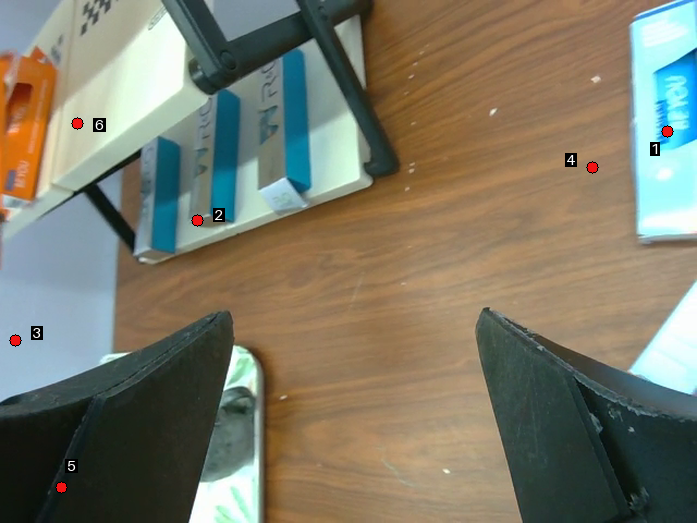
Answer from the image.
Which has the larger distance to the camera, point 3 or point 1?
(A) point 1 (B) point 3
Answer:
(B)
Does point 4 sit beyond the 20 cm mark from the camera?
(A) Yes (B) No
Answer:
(A)
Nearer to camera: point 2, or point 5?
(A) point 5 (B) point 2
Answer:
(A)
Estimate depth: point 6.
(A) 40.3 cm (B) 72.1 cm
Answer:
(A)
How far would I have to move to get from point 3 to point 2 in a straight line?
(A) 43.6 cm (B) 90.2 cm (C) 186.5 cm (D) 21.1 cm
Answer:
(A)
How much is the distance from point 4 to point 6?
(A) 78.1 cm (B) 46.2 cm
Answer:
(B)
